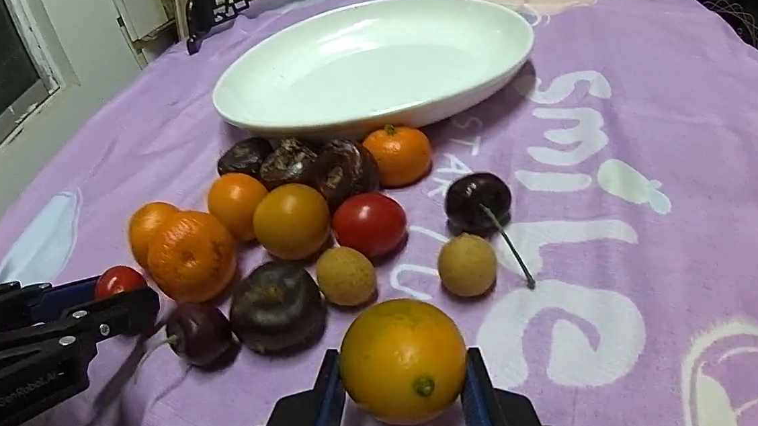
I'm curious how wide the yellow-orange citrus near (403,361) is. 34 mm
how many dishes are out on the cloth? There is one dish on the cloth.
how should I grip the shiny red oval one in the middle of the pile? Gently, with light pressure around its sides.
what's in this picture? Assorted small fruits and dark brown roundish items sit on a purple cloth in front of an empty white oval dish, with an orange-yellow fruit at the gripper in front.
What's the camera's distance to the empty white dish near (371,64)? 328 mm
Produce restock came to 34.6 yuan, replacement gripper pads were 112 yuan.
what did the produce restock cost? The produce restock cost 34.6 yuan.
